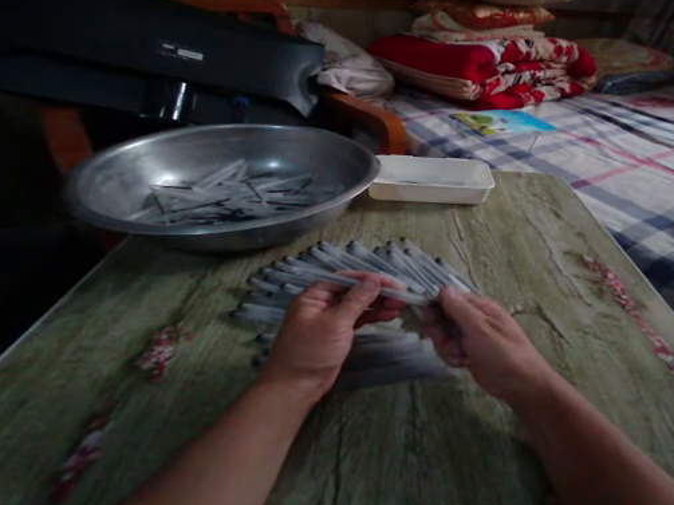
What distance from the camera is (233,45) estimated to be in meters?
0.992

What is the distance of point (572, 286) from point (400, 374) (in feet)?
0.844

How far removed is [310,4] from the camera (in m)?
1.167

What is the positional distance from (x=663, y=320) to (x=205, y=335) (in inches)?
19.54

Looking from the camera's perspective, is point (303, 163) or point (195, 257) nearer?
point (195, 257)

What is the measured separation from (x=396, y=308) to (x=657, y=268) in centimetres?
48.9

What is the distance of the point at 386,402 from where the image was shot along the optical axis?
39.9cm

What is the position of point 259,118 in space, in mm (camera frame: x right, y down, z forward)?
(-182, -436, 1026)

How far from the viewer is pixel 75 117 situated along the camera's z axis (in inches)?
35.80

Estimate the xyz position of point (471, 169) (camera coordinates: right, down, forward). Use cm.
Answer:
(23.9, -19.6, 69.3)

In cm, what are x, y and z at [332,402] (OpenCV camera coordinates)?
(0.4, 16.6, 40.7)

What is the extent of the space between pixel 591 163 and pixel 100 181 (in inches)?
35.67

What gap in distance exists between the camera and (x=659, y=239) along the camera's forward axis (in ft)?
1.970

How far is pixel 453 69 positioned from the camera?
1.021 m

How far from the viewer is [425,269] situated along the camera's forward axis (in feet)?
1.672

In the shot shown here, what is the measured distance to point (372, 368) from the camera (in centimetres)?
41.9

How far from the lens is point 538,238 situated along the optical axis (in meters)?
0.569

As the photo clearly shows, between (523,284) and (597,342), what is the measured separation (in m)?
0.117

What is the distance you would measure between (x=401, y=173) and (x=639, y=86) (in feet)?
5.039
